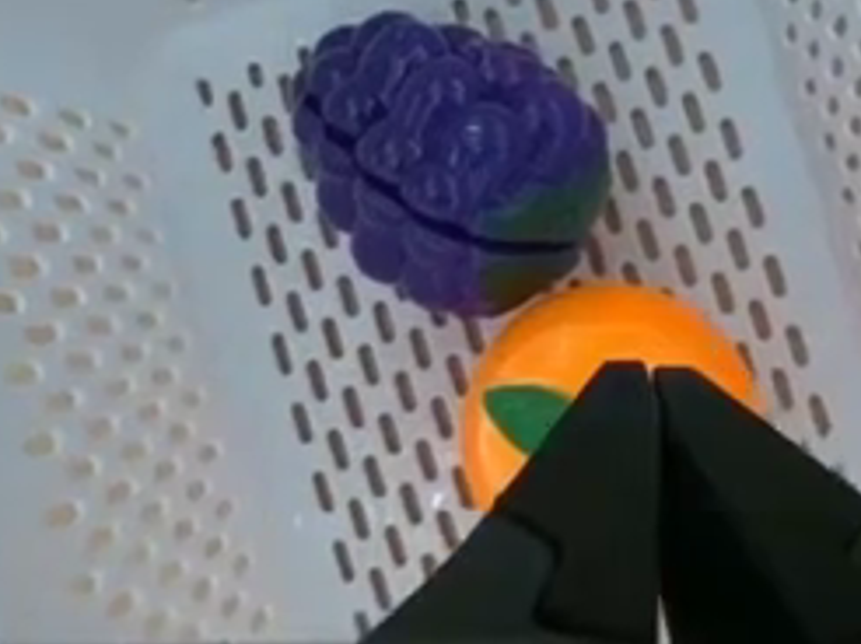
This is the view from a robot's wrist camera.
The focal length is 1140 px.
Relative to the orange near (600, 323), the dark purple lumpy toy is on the left in the image.
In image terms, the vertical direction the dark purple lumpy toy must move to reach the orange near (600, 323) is down.
